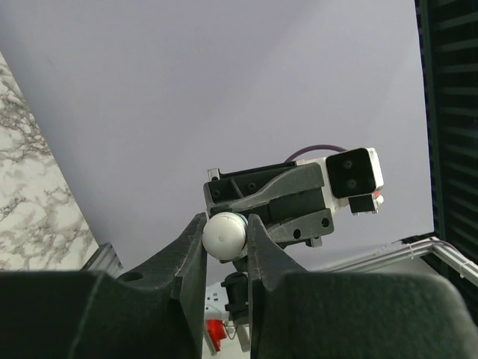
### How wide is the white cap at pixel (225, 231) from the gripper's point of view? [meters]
approximately 0.017 meters

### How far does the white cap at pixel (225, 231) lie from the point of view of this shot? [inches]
approximately 4.4 inches

